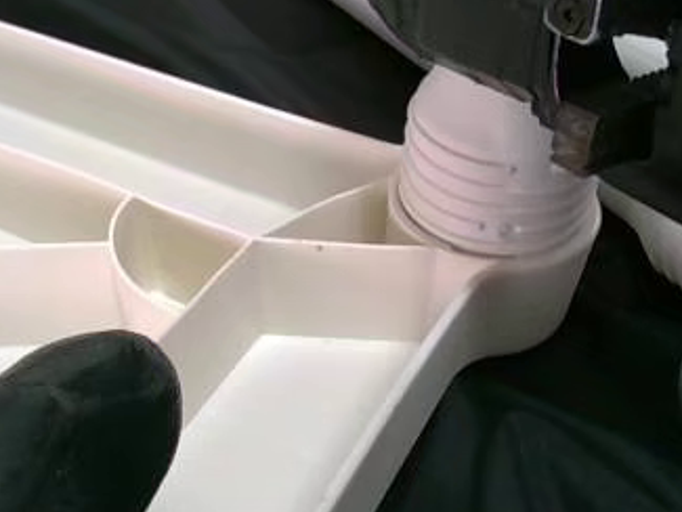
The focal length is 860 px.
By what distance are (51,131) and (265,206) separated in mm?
83

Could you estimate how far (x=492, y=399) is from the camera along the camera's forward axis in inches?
7.75

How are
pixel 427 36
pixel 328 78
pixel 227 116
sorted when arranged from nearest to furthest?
1. pixel 427 36
2. pixel 227 116
3. pixel 328 78

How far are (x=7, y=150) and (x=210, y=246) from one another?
0.071 metres

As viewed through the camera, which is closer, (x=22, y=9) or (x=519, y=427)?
(x=519, y=427)

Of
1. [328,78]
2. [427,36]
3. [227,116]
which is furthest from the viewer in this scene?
[328,78]

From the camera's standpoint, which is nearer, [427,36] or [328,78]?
[427,36]

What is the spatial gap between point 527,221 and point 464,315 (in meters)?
0.026

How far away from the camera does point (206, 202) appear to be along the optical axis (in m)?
0.256

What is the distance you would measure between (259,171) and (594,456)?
0.126 m

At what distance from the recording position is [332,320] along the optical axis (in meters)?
0.204

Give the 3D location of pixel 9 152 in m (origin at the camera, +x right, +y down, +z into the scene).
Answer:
(-0.089, -0.028, 0.234)

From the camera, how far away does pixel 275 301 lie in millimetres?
200

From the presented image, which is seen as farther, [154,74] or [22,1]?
[22,1]

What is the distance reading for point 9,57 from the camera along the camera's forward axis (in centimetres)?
28.4

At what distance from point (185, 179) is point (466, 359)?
111 millimetres

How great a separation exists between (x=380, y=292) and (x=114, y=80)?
0.122 meters

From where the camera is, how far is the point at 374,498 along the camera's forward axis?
17.0 cm

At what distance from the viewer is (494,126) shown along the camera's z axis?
18.1 centimetres

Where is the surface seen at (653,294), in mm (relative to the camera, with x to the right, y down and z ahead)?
(87, 11, 234)

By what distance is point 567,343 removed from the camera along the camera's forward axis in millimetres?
217

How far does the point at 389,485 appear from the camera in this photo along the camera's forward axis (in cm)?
17.7

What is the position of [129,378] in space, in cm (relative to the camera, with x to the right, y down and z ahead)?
(-2.1, 1.2, 8.5)
